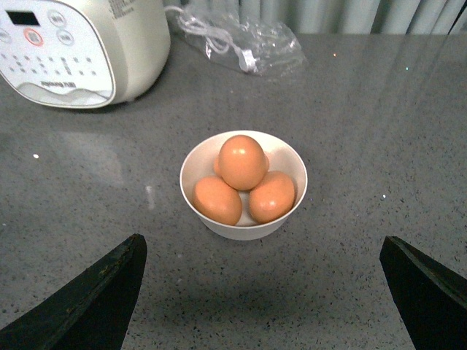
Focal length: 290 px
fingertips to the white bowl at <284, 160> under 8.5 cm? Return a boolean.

False

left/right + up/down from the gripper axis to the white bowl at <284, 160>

Right: 4.3 cm, down: 6.1 cm

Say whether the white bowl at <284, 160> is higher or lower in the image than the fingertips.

Higher

